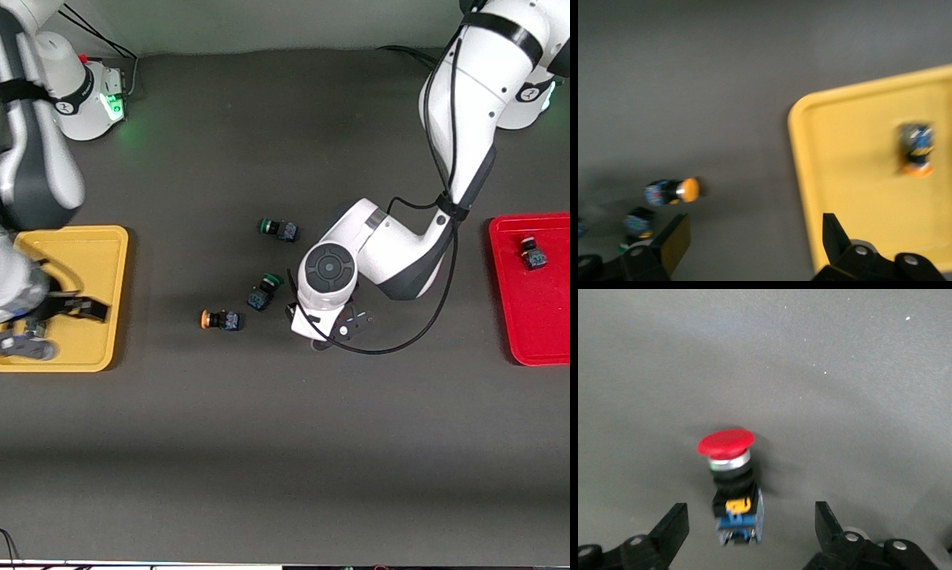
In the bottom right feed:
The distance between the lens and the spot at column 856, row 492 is 7.1 inches.
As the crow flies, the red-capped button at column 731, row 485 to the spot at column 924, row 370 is 5.9 inches.
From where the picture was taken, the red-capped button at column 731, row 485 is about 5.9 inches away.
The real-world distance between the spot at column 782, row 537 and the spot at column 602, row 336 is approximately 8.2 inches.
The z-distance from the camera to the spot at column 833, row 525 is 4.7 inches.
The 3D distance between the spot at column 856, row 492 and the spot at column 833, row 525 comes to 2.8 inches.
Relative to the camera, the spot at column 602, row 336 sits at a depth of 6.1 inches.
